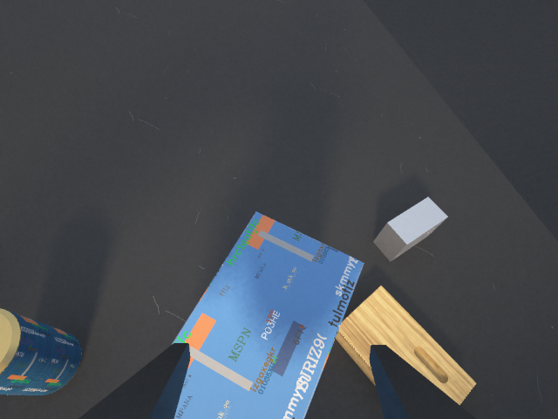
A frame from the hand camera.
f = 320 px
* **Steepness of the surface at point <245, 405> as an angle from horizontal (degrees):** 0°
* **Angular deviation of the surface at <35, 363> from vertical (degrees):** 0°
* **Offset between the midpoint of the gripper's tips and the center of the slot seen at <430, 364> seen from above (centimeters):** 18.7 cm
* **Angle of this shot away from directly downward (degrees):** 31°
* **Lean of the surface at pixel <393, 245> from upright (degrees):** 0°
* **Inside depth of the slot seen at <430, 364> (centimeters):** 0.8 cm
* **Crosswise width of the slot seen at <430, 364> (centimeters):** 1.2 cm
